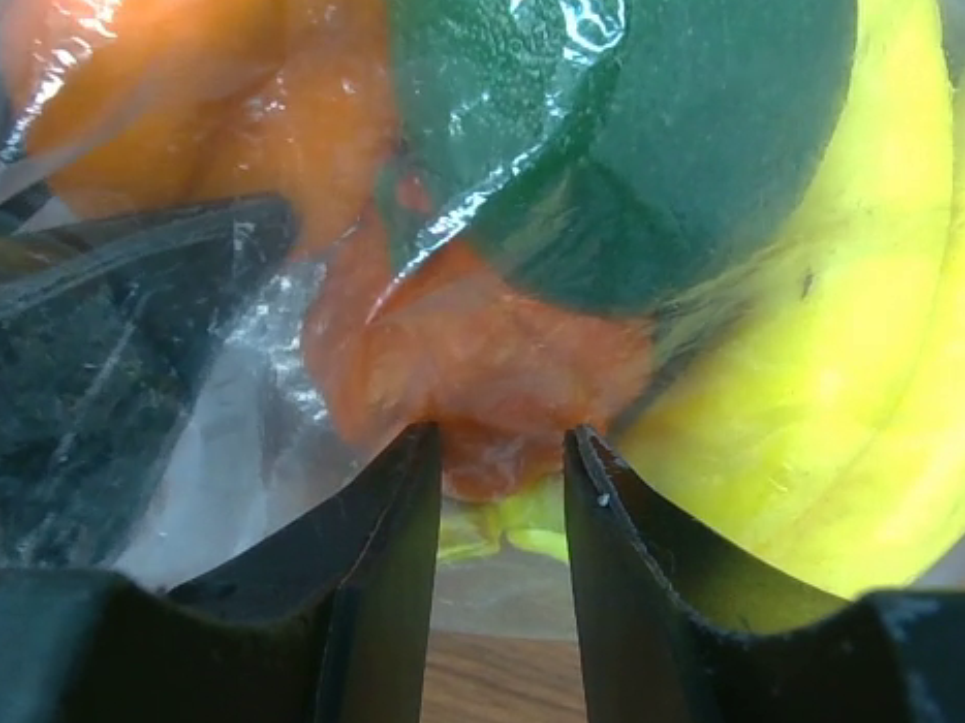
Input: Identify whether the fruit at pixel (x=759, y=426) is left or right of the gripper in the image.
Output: right
